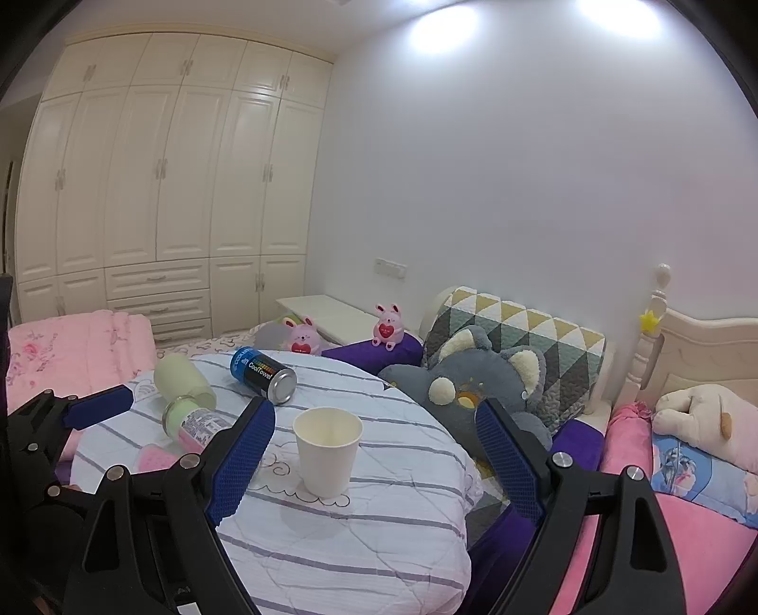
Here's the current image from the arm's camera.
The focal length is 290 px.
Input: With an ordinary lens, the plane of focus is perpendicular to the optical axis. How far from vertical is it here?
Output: 15 deg
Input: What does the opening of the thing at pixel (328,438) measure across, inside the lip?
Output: 68 mm
